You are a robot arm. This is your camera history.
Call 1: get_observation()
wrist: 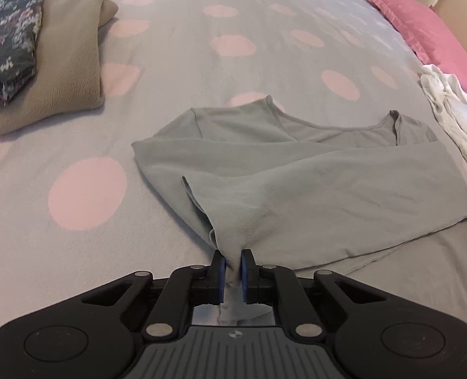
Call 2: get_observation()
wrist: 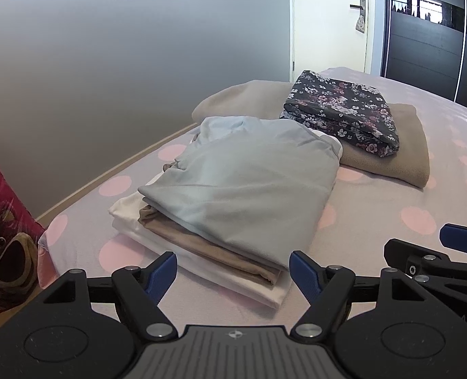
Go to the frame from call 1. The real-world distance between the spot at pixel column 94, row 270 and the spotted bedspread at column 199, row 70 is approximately 26.3 centimetres.
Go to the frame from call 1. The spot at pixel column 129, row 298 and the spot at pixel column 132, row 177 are 15.7 centimetres apart.
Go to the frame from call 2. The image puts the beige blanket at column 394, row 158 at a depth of 42.5 centimetres.
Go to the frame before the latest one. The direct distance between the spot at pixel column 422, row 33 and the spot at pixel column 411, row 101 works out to 62.2 centimetres.
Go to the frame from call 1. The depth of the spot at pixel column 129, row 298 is 7.3 centimetres.
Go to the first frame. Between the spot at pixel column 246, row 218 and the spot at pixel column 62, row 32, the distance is 29.8 centimetres.
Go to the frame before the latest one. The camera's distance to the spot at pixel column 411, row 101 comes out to 43.2 centimetres.
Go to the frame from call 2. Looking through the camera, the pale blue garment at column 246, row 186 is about 31.1 centimetres away.
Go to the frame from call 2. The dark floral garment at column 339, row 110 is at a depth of 49.1 centimetres.
